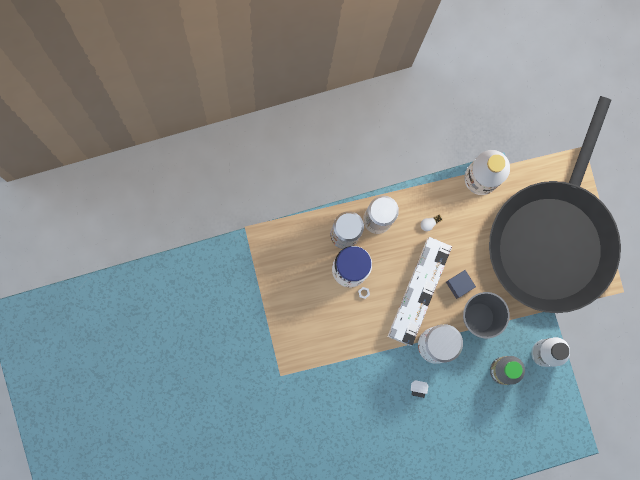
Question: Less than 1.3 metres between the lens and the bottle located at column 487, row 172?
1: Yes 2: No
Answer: 2

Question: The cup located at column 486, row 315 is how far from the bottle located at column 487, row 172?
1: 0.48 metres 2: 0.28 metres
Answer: 2

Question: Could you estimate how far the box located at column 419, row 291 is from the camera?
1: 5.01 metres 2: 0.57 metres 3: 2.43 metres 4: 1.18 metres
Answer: 3

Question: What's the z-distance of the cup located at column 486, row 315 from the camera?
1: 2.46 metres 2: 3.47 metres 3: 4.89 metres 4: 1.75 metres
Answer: 1

